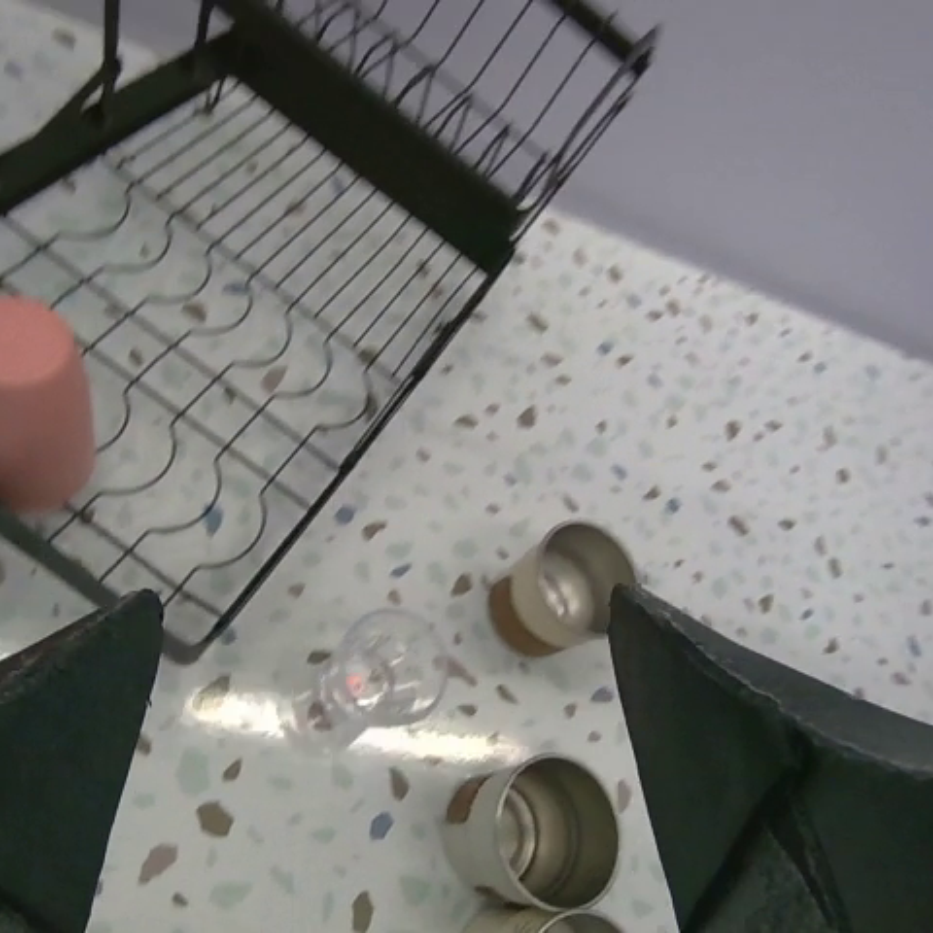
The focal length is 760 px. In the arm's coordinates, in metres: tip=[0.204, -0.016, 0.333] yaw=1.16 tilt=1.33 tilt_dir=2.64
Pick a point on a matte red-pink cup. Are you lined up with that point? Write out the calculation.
Matte red-pink cup: at (12, 399)
Where the gripper would land, going straight down: (185, 764)
Gap right in the picture: about -0.110 m
Gap up in the picture: about 0.137 m
Picture right, in the arm's axes = (cos(yaw), sin(yaw)) = (cos(1.16), sin(1.16)) = (0.399, 0.917)
Picture up, in the arm's axes = (-sin(yaw), cos(yaw)) = (-0.917, 0.399)
Move = gap right * picture right + gap up * picture up = -0.110 * (0.399, 0.917) + 0.137 * (-0.917, 0.399) = (-0.170, -0.046) m
Target = tip + move = (0.204, -0.016) + (-0.170, -0.046) = (0.034, -0.062) m
Distance to move = sqrt((-0.170)^2 + (-0.046)^2) = 0.176 m
Lined up (within 0.02 m)? 0.176 >= 0.02, so no
